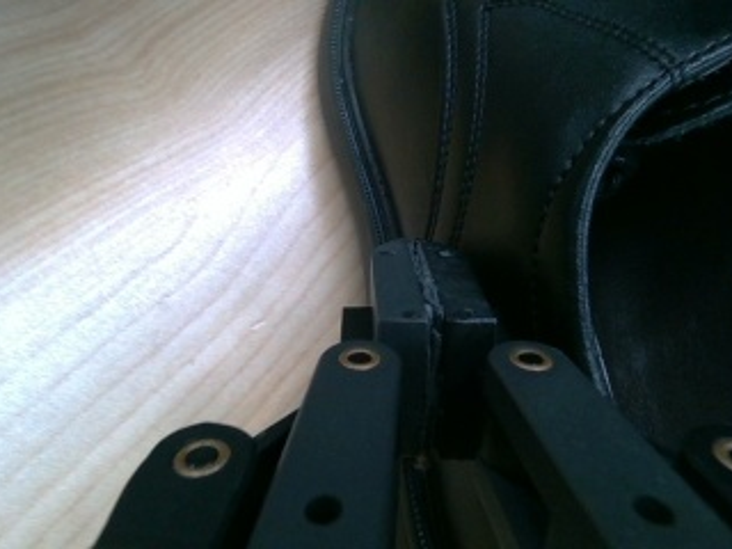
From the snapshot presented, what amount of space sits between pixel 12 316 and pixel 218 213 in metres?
0.057

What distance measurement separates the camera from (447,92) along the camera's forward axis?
0.393 feet

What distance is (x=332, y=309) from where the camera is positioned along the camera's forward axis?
0.488 ft

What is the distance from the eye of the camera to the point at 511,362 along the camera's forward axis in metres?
0.074

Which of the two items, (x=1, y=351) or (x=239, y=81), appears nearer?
(x=1, y=351)

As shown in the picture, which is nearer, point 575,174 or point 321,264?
point 575,174

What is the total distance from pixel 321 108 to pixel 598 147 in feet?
0.343

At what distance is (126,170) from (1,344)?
0.054m

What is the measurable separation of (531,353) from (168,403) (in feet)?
0.304

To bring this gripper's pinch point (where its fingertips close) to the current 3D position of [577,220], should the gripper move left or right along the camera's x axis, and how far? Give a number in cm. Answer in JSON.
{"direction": "right", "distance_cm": 2.7}

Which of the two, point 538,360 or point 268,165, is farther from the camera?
point 268,165

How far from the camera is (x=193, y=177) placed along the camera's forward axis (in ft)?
0.473

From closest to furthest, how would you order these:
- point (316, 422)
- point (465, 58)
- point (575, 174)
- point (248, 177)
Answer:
1. point (316, 422)
2. point (575, 174)
3. point (465, 58)
4. point (248, 177)

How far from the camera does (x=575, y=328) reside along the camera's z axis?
0.086m

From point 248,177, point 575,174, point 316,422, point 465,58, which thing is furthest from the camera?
point 248,177

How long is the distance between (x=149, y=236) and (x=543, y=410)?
0.368 feet

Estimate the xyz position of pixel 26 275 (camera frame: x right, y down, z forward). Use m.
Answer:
(-0.085, 0.000, 0.122)

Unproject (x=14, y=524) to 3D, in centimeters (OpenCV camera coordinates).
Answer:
(-7.8, 5.5, 10.8)

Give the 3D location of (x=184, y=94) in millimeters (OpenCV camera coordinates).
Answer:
(-56, -55, 150)

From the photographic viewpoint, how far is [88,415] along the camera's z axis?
0.119 m

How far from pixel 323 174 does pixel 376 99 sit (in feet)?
0.096

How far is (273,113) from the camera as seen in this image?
159mm

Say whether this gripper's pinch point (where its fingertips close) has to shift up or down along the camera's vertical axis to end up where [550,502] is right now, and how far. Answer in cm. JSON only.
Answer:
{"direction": "down", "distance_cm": 2.0}

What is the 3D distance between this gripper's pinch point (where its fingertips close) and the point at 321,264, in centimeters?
4.6

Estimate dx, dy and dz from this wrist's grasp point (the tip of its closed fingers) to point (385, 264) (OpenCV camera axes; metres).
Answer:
(-0.006, -0.009, -0.007)

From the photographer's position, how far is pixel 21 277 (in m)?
0.121

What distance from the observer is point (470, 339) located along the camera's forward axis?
84 millimetres
